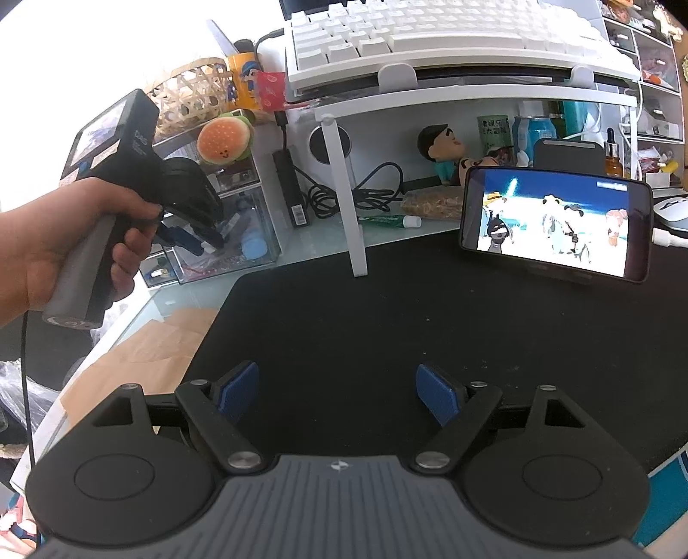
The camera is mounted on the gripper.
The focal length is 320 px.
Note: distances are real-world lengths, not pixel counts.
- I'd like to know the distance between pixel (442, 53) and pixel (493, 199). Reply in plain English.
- Around 5.0 inches, point to point.
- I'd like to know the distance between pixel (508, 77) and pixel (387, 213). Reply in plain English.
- Around 10.1 inches, point to point.
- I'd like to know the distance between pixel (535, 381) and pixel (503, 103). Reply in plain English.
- Around 18.3 inches, point to point.
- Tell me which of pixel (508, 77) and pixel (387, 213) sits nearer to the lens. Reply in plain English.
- Should be pixel (508, 77).
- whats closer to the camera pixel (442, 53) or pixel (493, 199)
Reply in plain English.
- The closer one is pixel (442, 53).
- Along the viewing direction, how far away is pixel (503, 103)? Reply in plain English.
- That's 15.8 inches.
